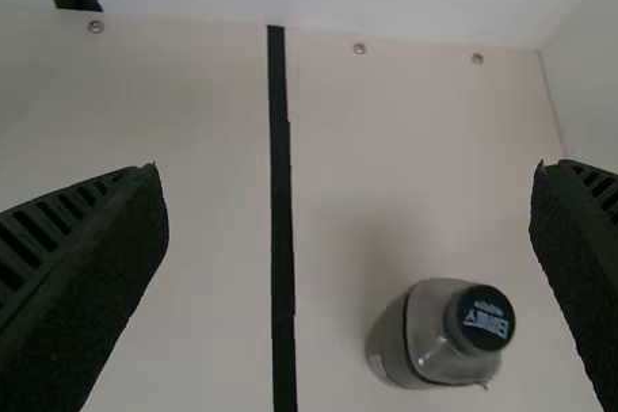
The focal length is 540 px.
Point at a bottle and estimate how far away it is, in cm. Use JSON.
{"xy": [442, 334], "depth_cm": 31.5}
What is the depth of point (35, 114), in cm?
44.6
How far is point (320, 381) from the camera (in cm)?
41.7
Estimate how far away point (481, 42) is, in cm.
62.3
